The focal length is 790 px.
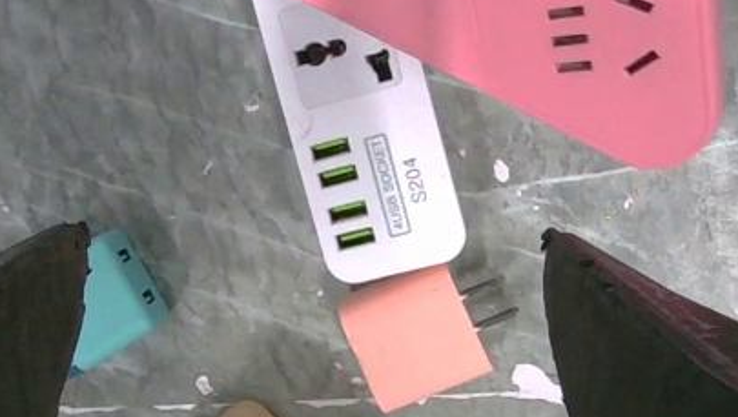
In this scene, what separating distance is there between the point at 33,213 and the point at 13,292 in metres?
0.21

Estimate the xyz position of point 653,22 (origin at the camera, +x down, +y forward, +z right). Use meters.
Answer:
(-0.038, 0.160, 0.058)

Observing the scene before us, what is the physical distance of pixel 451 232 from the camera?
0.862 feet

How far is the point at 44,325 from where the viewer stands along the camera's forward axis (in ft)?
0.42

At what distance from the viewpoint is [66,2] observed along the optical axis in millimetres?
293

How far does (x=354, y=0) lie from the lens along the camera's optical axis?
0.586 feet

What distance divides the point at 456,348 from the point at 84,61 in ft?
0.58

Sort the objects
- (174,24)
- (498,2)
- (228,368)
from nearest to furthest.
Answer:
(498,2) → (174,24) → (228,368)

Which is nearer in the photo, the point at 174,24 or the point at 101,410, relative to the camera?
the point at 174,24

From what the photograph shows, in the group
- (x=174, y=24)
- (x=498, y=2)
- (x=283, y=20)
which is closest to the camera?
(x=498, y=2)

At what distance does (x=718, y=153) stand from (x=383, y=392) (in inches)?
5.71

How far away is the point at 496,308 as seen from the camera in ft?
0.98

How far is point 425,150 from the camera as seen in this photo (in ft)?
0.85

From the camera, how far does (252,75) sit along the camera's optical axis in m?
0.29

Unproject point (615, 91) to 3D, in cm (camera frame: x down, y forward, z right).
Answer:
(-2.5, 16.9, 5.3)

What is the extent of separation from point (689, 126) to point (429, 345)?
13.3 cm

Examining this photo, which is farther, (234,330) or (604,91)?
(234,330)

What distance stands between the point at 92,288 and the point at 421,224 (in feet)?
0.40

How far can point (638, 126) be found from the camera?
0.17 m

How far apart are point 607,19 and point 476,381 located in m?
0.18

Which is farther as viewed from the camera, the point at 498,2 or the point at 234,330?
the point at 234,330

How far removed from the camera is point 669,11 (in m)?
0.16

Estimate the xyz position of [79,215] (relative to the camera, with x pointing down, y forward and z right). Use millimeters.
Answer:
(3, 307, -114)
